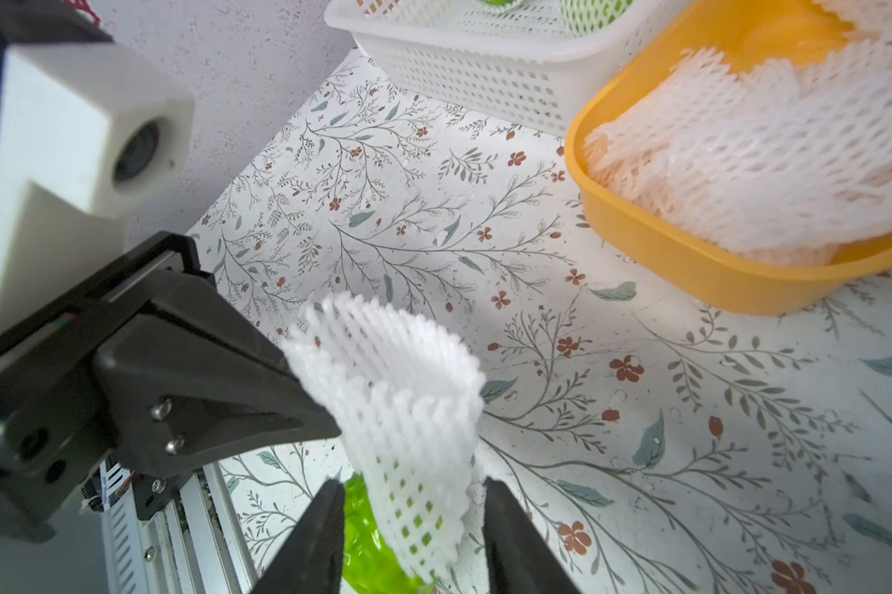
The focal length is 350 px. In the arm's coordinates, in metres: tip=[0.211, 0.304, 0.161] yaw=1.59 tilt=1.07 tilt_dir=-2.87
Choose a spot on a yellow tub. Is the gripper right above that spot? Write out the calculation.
Yellow tub: at (758, 29)
Spot straight below the gripper: (518, 520)
Gap right in the picture ≈ 0.225 m
Gap up in the picture ≈ 0.293 m
Picture right, in the arm's axes = (cos(yaw), sin(yaw)) = (cos(1.59), sin(1.59)) = (-0.019, 1.000)
Picture up, in the arm's axes = (-sin(yaw), cos(yaw)) = (-1.000, -0.019)
Move = gap right · picture right + gap up · picture up = 0.225 · (-0.019, 1.000) + 0.293 · (-1.000, -0.019) = (-0.297, 0.219) m
Goal = tip + move = (0.211, 0.304) + (-0.297, 0.219) = (-0.086, 0.523) m
Length of the move = √((-0.297)² + 0.219²) = 0.369 m
Lined up (within 0.02 m)? 0.369 ≥ 0.02, so no
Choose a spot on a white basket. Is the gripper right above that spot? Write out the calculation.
White basket: at (550, 78)
Spot straight below the gripper: (518, 520)
Gap right in the picture ≈ 0.076 m
Gap up in the picture ≈ 0.249 m
Picture right, in the arm's axes = (cos(yaw), sin(yaw)) = (cos(1.59), sin(1.59)) = (-0.019, 1.000)
Picture up, in the arm's axes = (-sin(yaw), cos(yaw)) = (-1.000, -0.019)
Move = gap right · picture right + gap up · picture up = 0.076 · (-0.019, 1.000) + 0.249 · (-1.000, -0.019) = (-0.250, 0.071) m
Goal = tip + move = (0.211, 0.304) + (-0.250, 0.071) = (-0.039, 0.375) m
Length of the move = √((-0.250)² + 0.071²) = 0.260 m
Lined up (within 0.02 m)? 0.260 ≥ 0.02, so no
